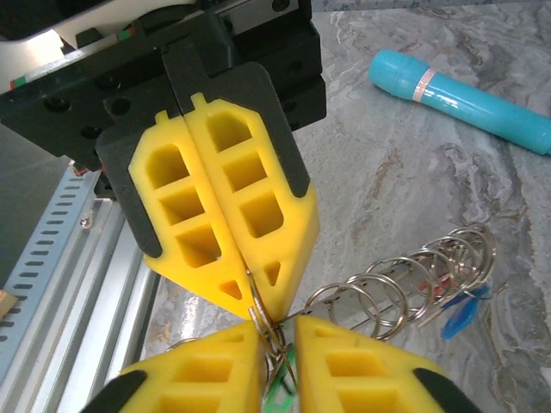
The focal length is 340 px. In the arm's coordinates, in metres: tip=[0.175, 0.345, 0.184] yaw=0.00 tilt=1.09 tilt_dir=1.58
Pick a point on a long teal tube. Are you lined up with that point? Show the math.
Long teal tube: pixel (461, 95)
Going straight down, the gripper lands at: (280, 334)
Gap right in the image ~ 0.190 m
Gap up in the image ~ 0.269 m
Image right, in the arm's axes = (cos(yaw), sin(yaw)) = (cos(0.00), sin(0.00)) = (1.000, 0.000)
Image up, in the arm's axes = (-sin(yaw), cos(yaw)) = (0.000, 1.000)
Move = gap right * image right + gap up * image up = 0.190 * (1.000, 0.000) + 0.269 * (0.000, 1.000) = (0.190, 0.269) m
New position = tip + move = (0.175, 0.345) + (0.190, 0.269) = (0.365, 0.614) m
Length of the move = sqrt(0.190**2 + 0.269**2) = 0.329 m
Lined up (within 0.02 m)? 0.329 >= 0.02, so no
